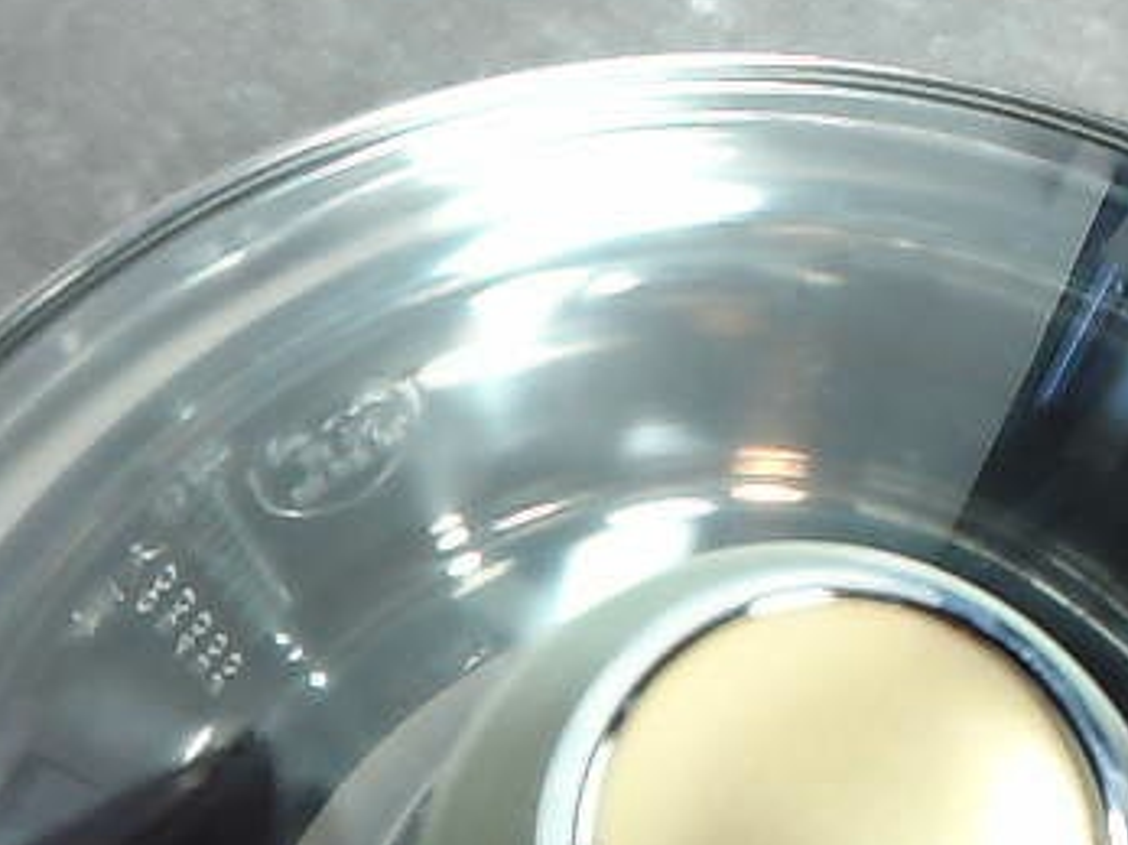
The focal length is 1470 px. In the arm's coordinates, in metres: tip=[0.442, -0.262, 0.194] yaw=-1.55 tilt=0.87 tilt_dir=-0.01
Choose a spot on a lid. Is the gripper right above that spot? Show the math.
Lid: at (524, 342)
Where the gripper would land: (767, 771)
Gap right in the image ≈ -0.033 m
Gap up in the image ≈ 0.083 m
Image right, in the arm's axes = (cos(yaw), sin(yaw)) = (cos(-1.55), sin(-1.55)) = (0.021, -1.000)
Image up, in the arm's axes = (-sin(yaw), cos(yaw)) = (1.000, 0.021)
Move = gap right × image right + gap up × image up = -0.033 × (0.021, -1.000) + 0.083 × (1.000, 0.021) = (0.082, 0.035) m
Target = tip + move = (0.442, -0.262) + (0.082, 0.035) = (0.524, -0.227) m
Length of the move = √(0.082² + 0.035²) = 0.089 m
Lined up (within 0.02 m)? 0.089 ≥ 0.02, so no
